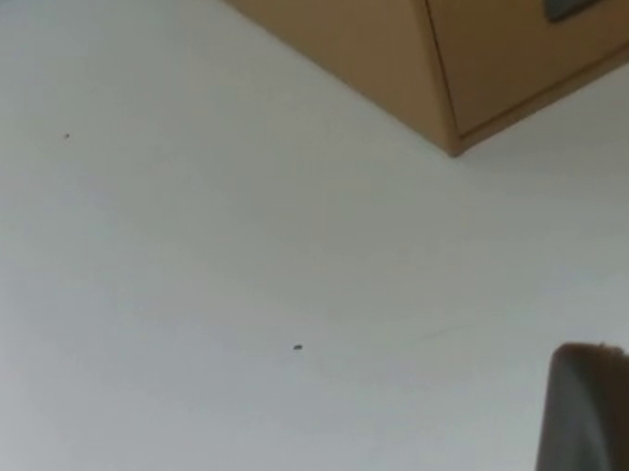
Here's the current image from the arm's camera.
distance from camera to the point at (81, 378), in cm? It's 39.3 centimeters away.
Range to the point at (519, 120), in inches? It's 17.8 inches away.
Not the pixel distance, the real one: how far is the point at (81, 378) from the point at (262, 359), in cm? My estimate is 6.6 centimeters.
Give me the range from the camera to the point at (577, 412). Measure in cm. Roughly 10.8 centimeters.
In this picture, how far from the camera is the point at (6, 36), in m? About 0.657 meters from the camera.
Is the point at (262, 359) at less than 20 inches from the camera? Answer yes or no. Yes
